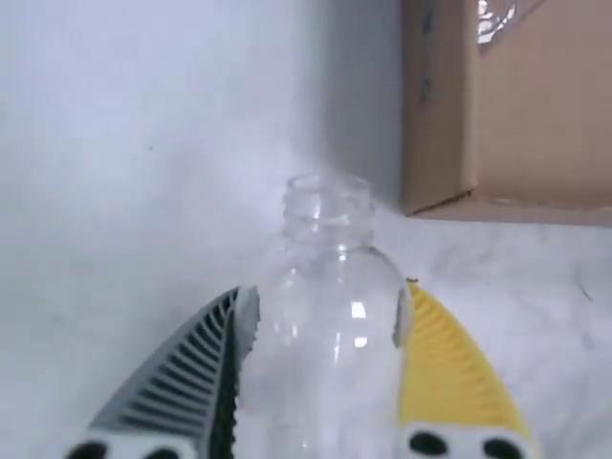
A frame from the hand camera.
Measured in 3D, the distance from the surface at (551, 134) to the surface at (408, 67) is seven centimetres.
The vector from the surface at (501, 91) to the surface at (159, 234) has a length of fifteen centimetres.
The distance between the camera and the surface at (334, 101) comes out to eighteen centimetres.
